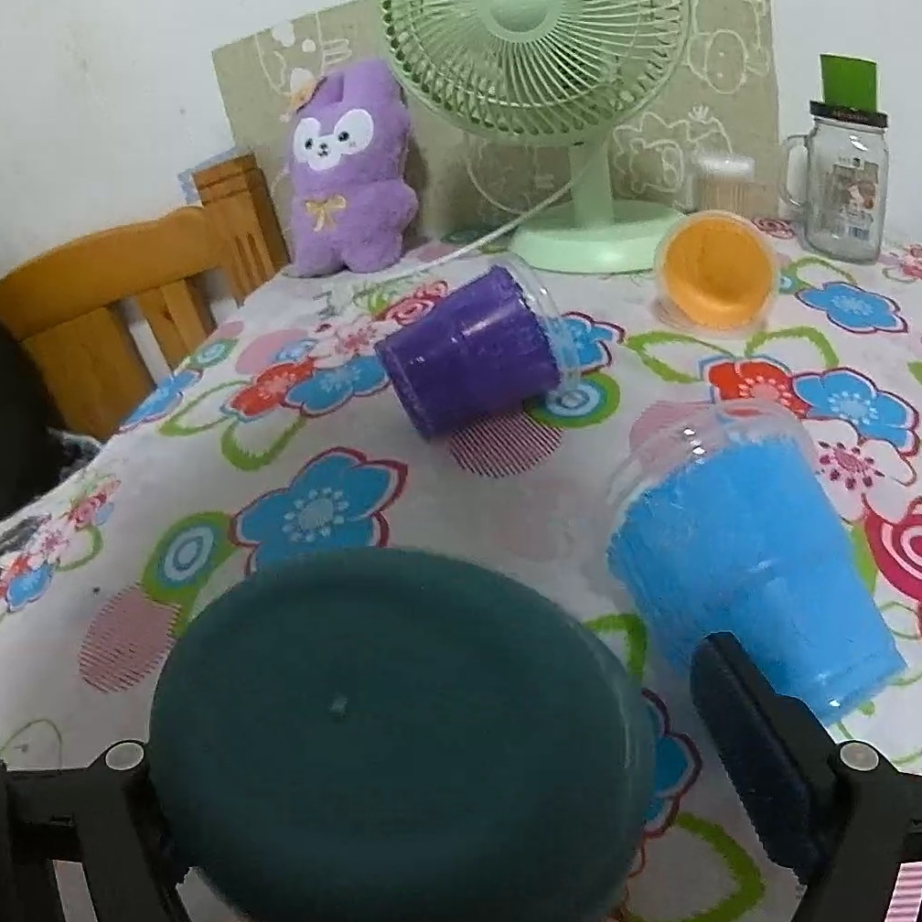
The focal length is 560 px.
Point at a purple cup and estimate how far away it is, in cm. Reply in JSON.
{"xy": [467, 359], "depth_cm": 24.5}
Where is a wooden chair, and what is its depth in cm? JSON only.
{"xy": [111, 300], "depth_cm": 62.7}
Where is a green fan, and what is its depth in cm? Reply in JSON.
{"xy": [541, 90], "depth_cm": 30.6}
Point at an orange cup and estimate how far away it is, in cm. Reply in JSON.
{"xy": [714, 273], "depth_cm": 33.8}
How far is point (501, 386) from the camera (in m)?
0.254
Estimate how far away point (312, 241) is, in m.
0.495
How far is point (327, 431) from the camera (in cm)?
30.0
